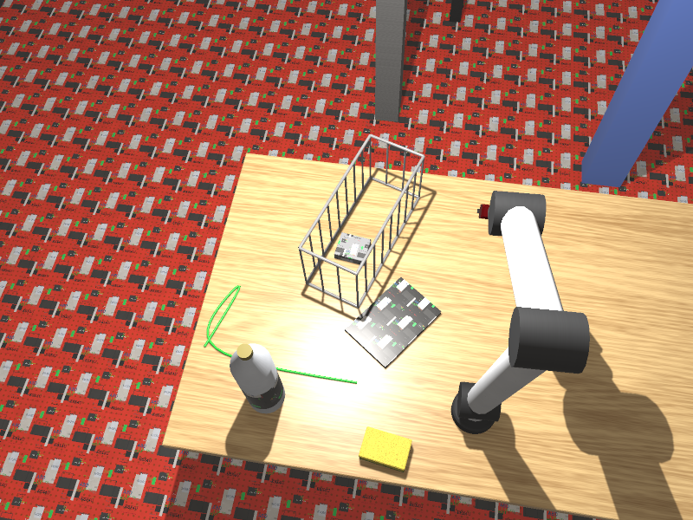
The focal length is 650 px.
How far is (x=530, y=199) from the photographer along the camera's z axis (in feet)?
3.620

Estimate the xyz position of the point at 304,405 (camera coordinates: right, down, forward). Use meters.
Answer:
(-0.099, 0.342, 1.530)

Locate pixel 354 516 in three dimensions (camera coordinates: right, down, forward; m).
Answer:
(0.027, 0.845, 2.134)

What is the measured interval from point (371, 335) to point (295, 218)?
1.313 feet

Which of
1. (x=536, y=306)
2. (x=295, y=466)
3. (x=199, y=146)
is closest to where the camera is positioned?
(x=536, y=306)

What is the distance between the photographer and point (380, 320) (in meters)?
1.612

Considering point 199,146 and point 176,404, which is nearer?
point 176,404

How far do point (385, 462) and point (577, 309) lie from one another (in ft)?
2.018

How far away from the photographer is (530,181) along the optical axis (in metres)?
2.723

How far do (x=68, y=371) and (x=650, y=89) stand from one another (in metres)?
2.291

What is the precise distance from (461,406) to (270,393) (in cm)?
41.3

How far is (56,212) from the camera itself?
2.729 meters

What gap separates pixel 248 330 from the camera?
162.3cm

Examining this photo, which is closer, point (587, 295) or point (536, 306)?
point (536, 306)

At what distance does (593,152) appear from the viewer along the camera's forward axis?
2575 millimetres

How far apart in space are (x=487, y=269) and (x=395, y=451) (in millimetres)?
531

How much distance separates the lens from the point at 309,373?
5.116 feet

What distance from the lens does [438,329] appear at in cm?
160.7

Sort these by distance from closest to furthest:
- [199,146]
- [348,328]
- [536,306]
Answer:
[536,306] < [348,328] < [199,146]

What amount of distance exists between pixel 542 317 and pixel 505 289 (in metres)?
0.849

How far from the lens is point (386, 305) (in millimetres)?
1630

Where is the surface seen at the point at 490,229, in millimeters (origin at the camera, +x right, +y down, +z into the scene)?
(251, -54, 1130)
